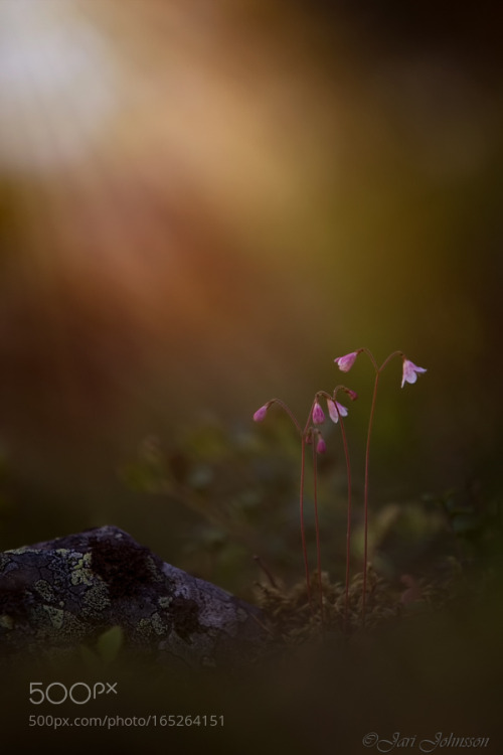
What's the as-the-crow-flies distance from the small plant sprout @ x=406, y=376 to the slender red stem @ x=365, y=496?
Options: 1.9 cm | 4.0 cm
4.0 cm
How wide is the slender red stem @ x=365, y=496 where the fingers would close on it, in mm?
1 mm.
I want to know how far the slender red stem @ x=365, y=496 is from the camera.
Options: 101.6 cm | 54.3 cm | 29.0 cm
29.0 cm
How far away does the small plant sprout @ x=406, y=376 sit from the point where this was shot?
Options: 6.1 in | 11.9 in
11.9 in
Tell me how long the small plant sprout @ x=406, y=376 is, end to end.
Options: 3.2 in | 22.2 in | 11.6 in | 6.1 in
3.2 in
